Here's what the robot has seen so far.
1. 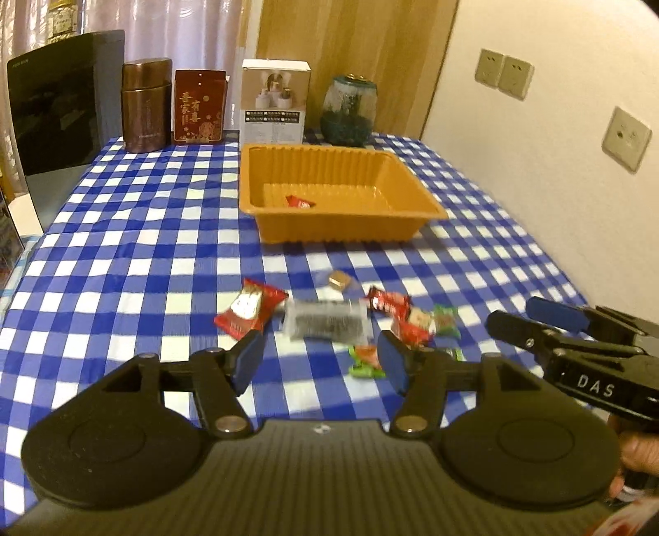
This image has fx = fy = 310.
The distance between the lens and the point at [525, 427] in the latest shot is 4.9 cm.
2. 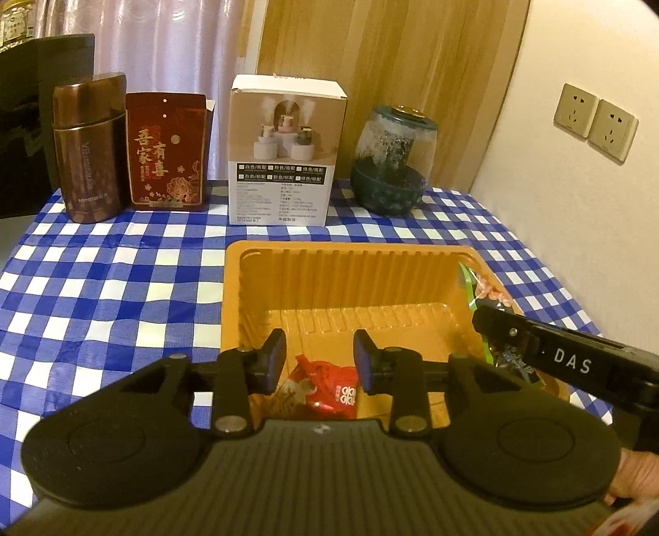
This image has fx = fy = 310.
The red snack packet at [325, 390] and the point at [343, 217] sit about 30.2 cm from each other.
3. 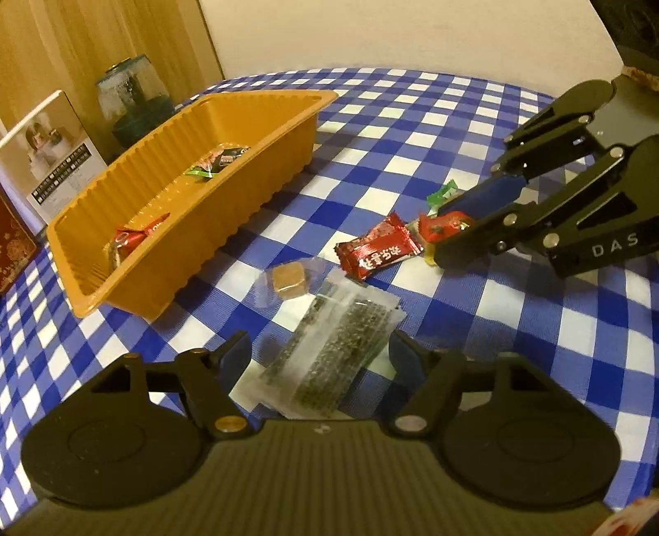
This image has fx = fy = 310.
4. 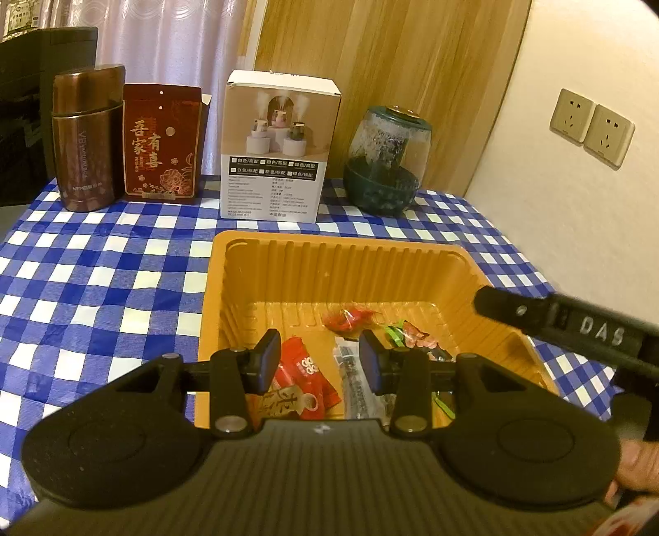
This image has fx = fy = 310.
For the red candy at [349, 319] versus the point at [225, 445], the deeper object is the red candy at [349, 319].
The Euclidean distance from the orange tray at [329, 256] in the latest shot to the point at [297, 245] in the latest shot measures 3.4 cm.
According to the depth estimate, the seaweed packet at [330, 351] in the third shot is 15.1 cm from the camera.
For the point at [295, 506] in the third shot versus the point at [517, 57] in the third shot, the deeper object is the point at [517, 57] in the third shot.
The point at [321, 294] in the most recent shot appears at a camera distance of 31.3 cm.
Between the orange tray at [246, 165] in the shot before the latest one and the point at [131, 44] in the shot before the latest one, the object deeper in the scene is the point at [131, 44] in the shot before the latest one.
